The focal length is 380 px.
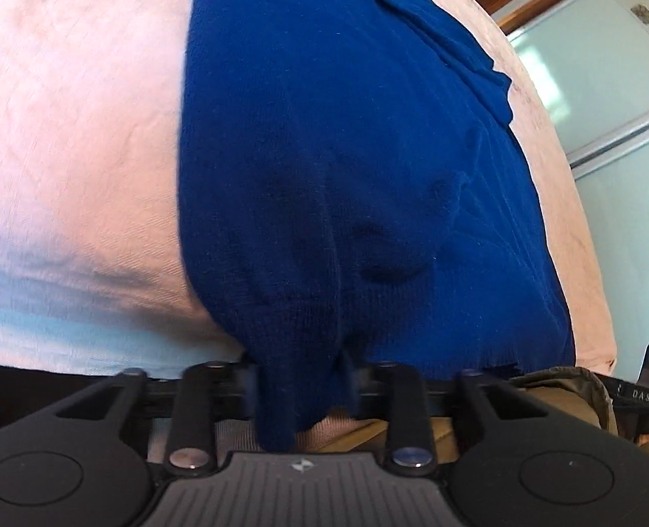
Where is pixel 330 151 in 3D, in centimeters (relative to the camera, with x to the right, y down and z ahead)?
(0.3, -5.1, 16.7)

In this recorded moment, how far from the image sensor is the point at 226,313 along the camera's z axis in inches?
4.75

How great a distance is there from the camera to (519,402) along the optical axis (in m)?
0.08

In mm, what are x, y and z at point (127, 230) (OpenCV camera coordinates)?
(-62, -10, 108)

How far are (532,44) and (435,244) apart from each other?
5.246 ft

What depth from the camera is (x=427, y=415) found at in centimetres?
7.5

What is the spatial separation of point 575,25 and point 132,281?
1.71 meters

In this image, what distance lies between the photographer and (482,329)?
20.4cm

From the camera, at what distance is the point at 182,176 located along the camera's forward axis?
0.405ft

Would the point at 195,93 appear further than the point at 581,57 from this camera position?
No

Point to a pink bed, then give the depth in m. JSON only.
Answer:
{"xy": [27, 120], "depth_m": 0.091}

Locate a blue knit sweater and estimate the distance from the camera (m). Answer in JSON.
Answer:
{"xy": [345, 162], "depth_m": 0.171}

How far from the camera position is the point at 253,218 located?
131 mm

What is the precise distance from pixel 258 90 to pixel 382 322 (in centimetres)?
11.4

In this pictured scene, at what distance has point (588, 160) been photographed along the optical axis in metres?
0.94

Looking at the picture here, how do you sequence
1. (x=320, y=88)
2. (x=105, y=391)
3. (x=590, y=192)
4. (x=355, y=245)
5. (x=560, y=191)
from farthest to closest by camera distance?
(x=590, y=192), (x=560, y=191), (x=320, y=88), (x=355, y=245), (x=105, y=391)

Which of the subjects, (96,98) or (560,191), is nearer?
(96,98)

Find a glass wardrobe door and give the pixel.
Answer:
(635, 96)

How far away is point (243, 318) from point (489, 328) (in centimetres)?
15.3

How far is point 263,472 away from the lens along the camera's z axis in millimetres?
56
